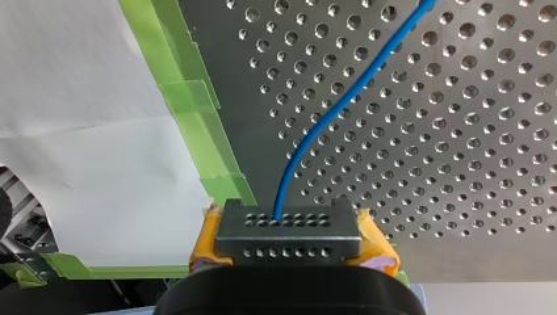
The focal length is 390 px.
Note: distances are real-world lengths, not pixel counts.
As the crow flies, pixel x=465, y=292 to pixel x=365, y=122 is 21.8 centimetres.
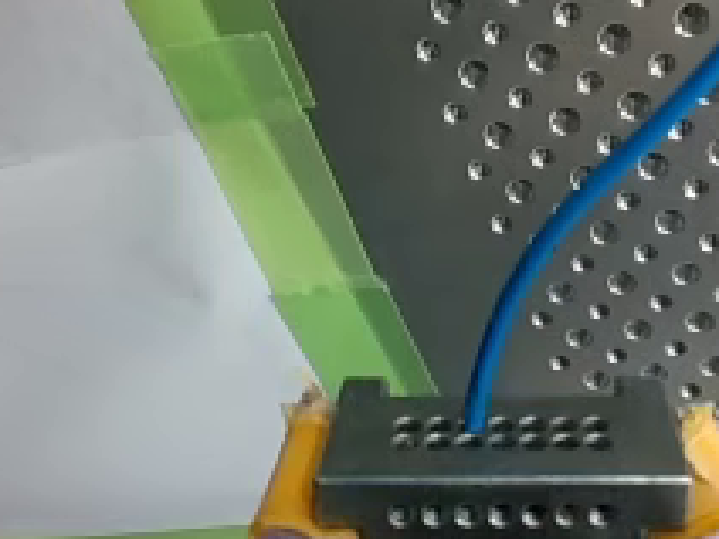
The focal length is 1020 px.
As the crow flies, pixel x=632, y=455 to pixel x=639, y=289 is 20.4 centimetres.
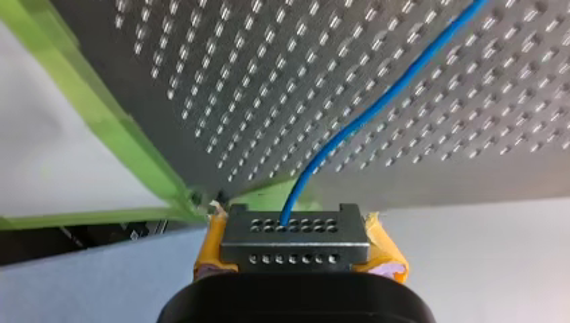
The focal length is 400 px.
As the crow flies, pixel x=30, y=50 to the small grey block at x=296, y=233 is 26.5 centimetres.
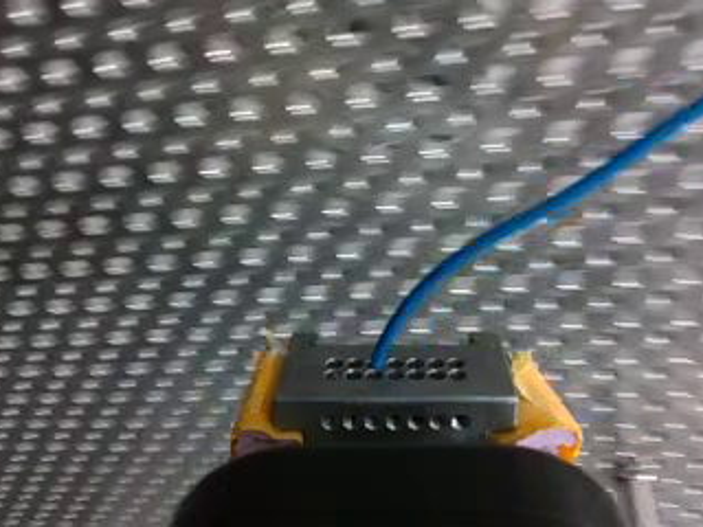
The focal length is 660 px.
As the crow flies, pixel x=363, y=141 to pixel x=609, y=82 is 7.8 centimetres.
